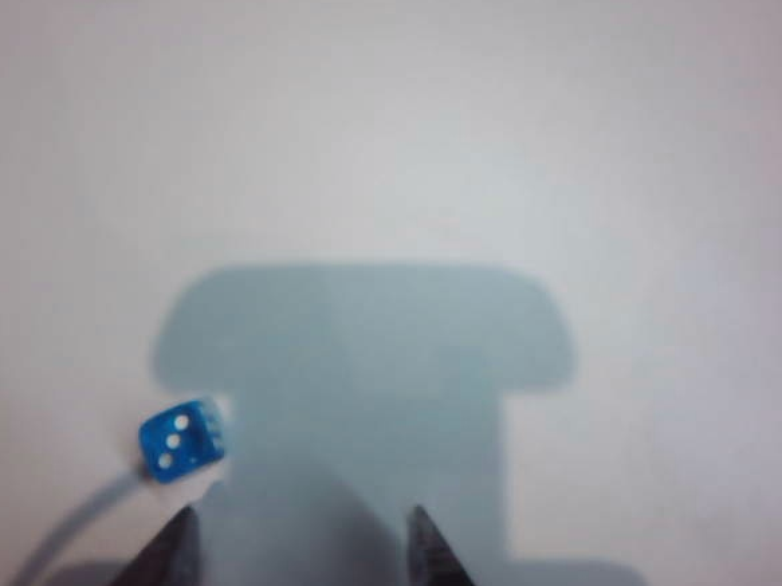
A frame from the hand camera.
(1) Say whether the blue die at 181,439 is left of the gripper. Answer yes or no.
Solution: yes
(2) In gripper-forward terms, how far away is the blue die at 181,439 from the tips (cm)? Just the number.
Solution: 1.5
